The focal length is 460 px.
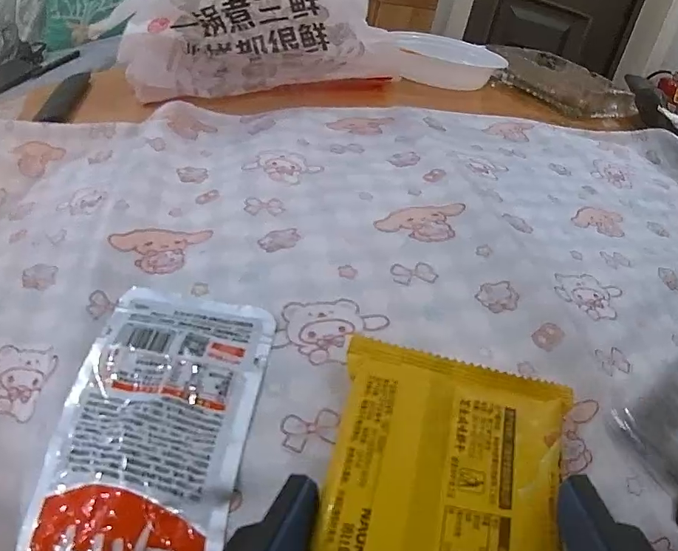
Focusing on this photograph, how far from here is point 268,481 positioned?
0.411 feet

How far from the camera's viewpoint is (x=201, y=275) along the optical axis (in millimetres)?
192

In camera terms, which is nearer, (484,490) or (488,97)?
(484,490)

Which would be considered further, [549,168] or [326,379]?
[549,168]

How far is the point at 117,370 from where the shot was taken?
0.150 meters

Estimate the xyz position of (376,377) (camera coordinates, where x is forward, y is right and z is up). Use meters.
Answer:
(0.139, 0.011, -0.032)

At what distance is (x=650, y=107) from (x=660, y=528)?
538 mm

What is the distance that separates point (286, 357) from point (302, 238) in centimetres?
7.1

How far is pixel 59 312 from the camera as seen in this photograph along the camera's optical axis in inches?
6.62

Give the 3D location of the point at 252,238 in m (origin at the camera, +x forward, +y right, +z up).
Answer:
(0.213, -0.042, 0.018)

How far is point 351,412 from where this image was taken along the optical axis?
0.422 ft

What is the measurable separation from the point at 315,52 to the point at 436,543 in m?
0.346

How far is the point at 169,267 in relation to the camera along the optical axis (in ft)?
0.639

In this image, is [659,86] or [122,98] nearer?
[122,98]

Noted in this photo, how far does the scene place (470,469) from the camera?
115mm

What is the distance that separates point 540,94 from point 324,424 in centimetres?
46.6

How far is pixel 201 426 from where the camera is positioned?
13.6 cm
